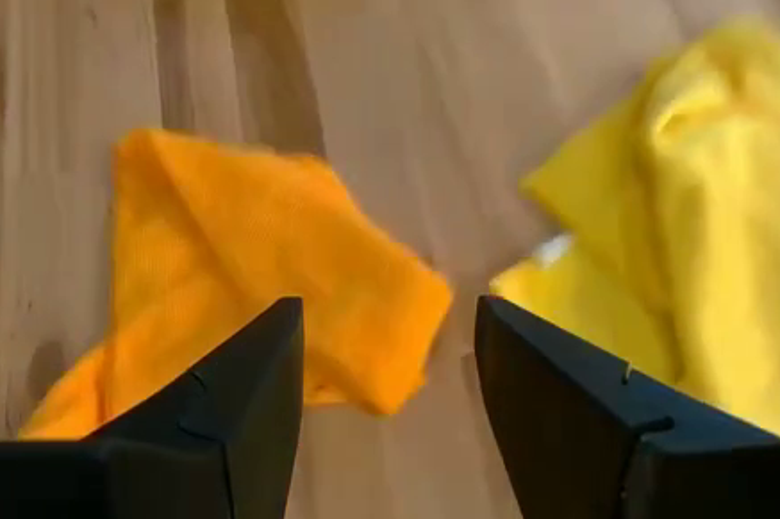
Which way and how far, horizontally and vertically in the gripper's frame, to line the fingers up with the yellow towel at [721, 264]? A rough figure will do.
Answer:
The gripper should go 0.16 m right and 0.05 m down.
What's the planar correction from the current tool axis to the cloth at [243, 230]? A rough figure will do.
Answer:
The in-plane displacement from the gripper axis to the cloth at [243, 230] amounts to 0.06 m left and 0.04 m down.
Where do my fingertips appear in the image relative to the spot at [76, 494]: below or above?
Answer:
In the image, the fingertips are above the spot at [76, 494].
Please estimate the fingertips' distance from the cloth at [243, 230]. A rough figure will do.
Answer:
My estimate: 0.17 m.
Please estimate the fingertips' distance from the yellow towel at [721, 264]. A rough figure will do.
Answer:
My estimate: 0.22 m.
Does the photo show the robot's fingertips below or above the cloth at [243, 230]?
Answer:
The robot's fingertips appear below the cloth at [243, 230] in the photo.
